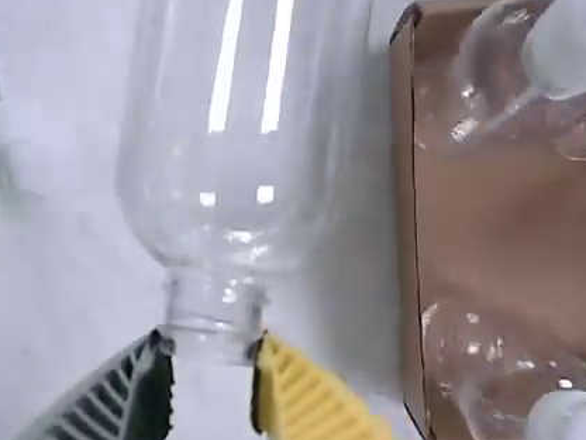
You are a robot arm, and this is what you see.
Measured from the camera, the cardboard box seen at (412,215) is 246 mm away.
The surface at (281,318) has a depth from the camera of 274 mm.
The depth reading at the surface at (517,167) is 276 mm.
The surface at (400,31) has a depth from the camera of 256 mm.
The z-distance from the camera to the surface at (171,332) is 125 mm.
